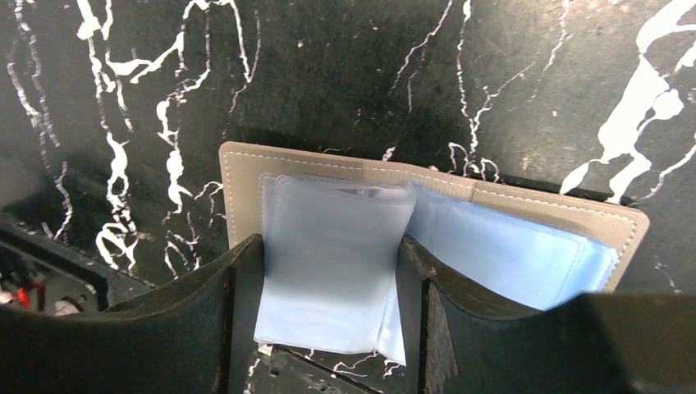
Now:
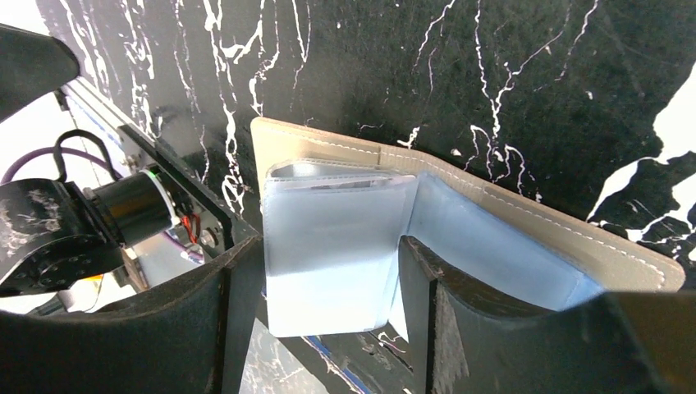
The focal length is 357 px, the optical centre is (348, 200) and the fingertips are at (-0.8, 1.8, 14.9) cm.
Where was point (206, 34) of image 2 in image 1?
[79, 44]
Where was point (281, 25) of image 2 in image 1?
[216, 39]
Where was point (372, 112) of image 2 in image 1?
[338, 135]
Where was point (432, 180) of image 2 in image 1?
[418, 190]
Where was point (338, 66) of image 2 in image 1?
[297, 88]
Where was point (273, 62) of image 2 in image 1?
[200, 82]
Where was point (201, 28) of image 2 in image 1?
[70, 35]
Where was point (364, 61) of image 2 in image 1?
[332, 82]
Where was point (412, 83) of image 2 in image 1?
[388, 104]
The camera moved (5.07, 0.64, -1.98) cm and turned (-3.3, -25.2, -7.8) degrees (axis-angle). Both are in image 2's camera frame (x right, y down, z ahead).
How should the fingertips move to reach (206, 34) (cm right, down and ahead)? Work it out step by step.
In image 1: (79, 44)
Lens distortion: small
With the camera's turn undone = (79, 44) rotated by (3.3, 25.2, 7.8) degrees = (289, 29)
Disparity in x = 289 − 206 = 83 px
Pixels from centre = 289 − 348 = -59 px
Depth = (focal length × move right − pixels from centre × move ahead) / disparity = (357 × 5.07 − (-59) × (-1.98)) / 83 = (1809.99 − 116.82) / 83 = 1693.17 / 83 = 20.4 cm
Right of the camera = (x − centre x) × depth / focal length = (206 − 348) × 20.4 / 357 = -8.1 cm
Down from the camera = (y − centre y) × depth / focal length = (34 − 200) × 20.4 / 357 = -9.5 cm
From the fingertips = (right, down, depth) − fingertips = (-8.1, -9.5, 20.4) − (-0.8, 1.8, 14.9) = (-7.3, -11.3, 5.5) cm
Would closing now pinch that exact spot? no
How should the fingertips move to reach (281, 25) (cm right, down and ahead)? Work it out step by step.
In image 1: (216, 39)
Lens distortion: small
With the camera's turn undone = (216, 39) rotated by (3.3, 25.2, 7.8) degrees = (401, 16)
Disparity in x = 401 − 281 = 120 px
Pixels from centre = 401 − 348 = 53 px
Depth = (focal length × move right − pixels from centre × move ahead) / disparity = (357 × 5.07 − 53 × (-1.98)) / 120 = (1809.99 − (-104.94)) / 120 = 1914.93 / 120 = 16.0 cm
Right of the camera = (x − centre x) × depth / focal length = (281 − 348) × 16.0 / 357 = -3.0 cm
Down from the camera = (y − centre y) × depth / focal length = (25 − 200) × 16.0 / 357 = -7.8 cm
From the fingertips = (right, down, depth) − fingertips = (-3.0, -7.8, 16.0) − (-0.8, 1.8, 14.9) = (-2.2, -9.6, 1.1) cm
Would closing now pinch that exact spot? no
